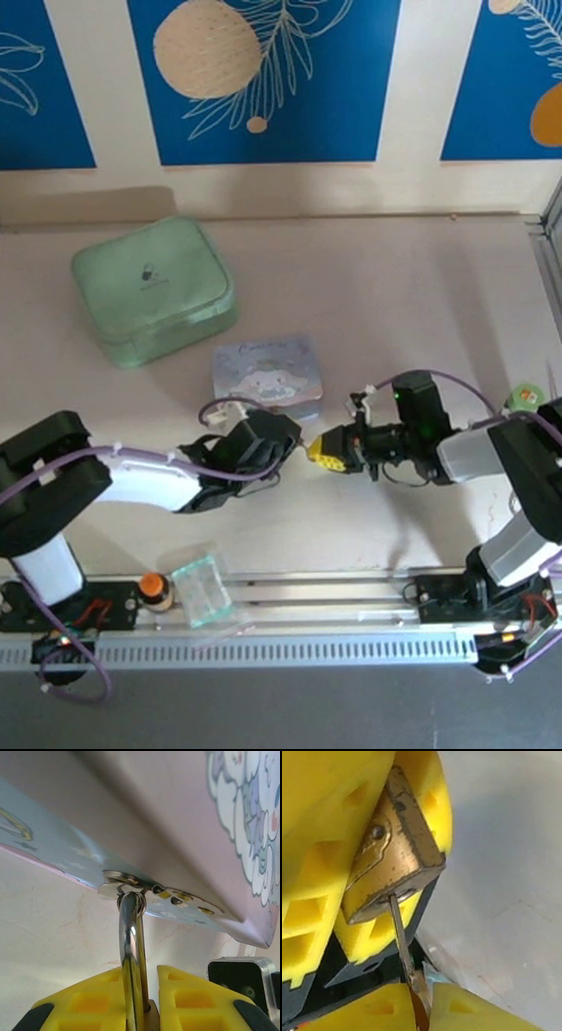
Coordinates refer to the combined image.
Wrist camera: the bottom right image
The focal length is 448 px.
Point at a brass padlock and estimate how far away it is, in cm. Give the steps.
Position in the image: (392, 854)
Opposite edges: (363, 840), (441, 871)
Apparent size = √((441 − 363)² + (871 − 840)²) = 84 px
Physical size ≈ 1.8 cm
Distance from the camera = focal length × physical size ÷ apparent size = 448 × 1.8 ÷ 84 = 9.6 cm
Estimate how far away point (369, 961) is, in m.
0.127
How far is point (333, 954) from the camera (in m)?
0.124
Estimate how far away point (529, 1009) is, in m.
0.186
